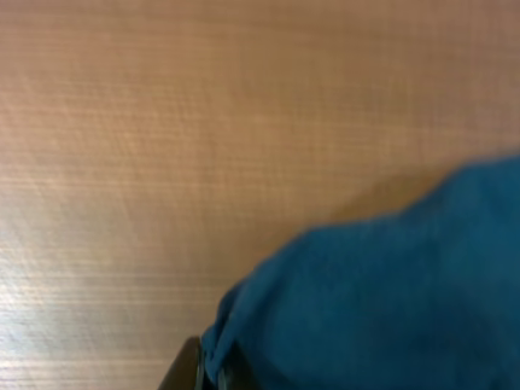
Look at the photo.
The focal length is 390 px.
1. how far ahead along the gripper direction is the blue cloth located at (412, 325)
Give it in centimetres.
Around 4.9cm forward.
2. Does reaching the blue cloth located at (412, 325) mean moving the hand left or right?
I'm going with right.
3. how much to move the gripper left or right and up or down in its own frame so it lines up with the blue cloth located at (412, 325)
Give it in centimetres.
It's 7.8cm right and 3.3cm down in the gripper's frame.
